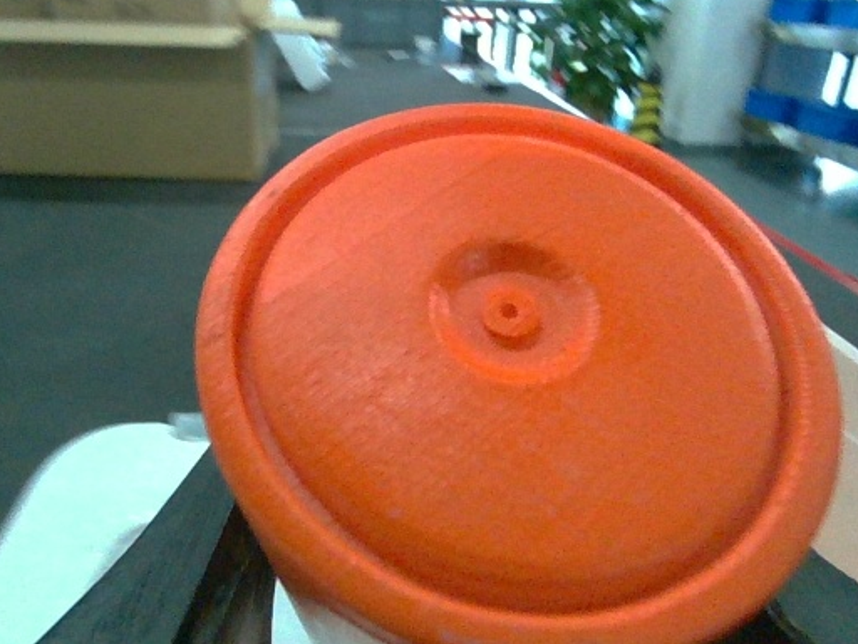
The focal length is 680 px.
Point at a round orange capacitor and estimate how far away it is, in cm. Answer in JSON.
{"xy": [520, 386], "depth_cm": 6.2}
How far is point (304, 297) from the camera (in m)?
0.062
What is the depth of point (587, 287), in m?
0.064
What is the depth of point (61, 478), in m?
0.469
